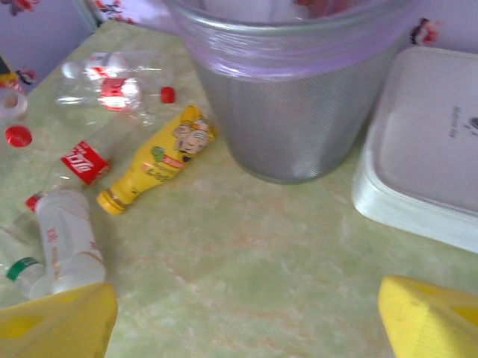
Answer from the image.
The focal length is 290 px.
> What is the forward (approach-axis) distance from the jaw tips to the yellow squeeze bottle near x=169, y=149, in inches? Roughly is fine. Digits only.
13
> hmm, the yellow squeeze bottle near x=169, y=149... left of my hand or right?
left
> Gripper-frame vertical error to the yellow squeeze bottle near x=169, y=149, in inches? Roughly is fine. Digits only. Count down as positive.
3
